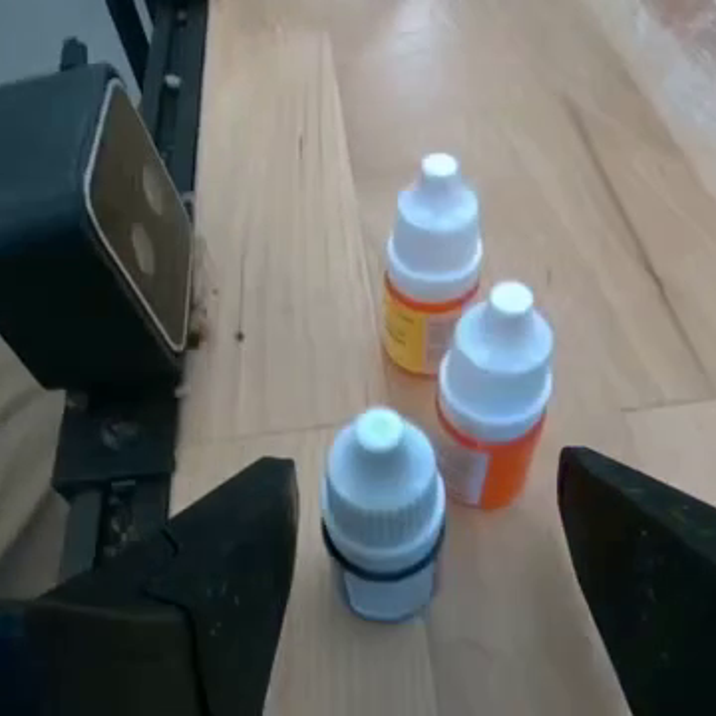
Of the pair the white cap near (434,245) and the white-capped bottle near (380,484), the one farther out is the white cap.
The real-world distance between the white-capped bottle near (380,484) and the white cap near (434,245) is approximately 4.9 cm.
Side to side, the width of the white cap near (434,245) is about 1.4 cm.
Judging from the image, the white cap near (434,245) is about 2.6 cm long.
